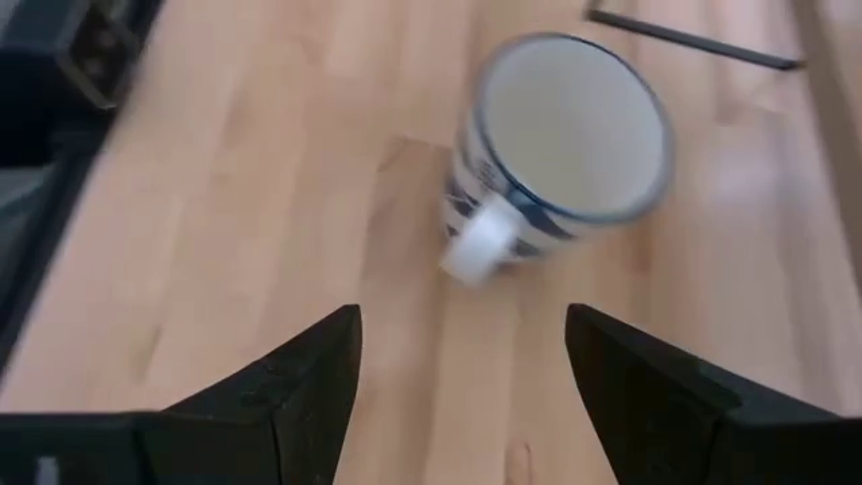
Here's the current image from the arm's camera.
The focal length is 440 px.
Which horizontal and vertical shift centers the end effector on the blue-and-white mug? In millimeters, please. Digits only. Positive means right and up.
42, 26
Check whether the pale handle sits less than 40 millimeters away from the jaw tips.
Nope
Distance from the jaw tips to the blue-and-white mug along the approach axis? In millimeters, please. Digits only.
79
